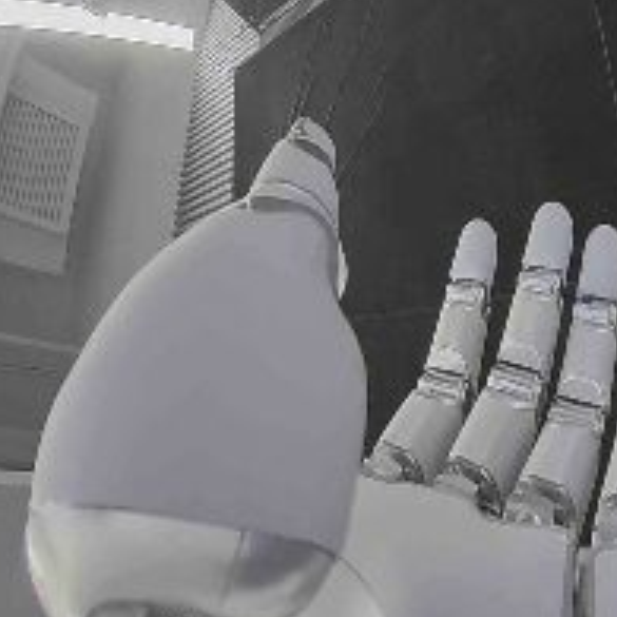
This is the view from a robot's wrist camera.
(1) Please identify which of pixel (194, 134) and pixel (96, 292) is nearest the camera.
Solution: pixel (194, 134)
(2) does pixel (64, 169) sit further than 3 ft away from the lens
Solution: Yep
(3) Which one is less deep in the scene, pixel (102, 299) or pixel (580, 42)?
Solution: pixel (580, 42)
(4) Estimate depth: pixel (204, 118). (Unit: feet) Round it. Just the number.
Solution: 5
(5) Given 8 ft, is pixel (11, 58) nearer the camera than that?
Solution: Yep
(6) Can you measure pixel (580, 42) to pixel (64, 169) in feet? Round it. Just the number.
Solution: 7
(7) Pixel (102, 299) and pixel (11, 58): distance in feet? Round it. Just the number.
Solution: 3
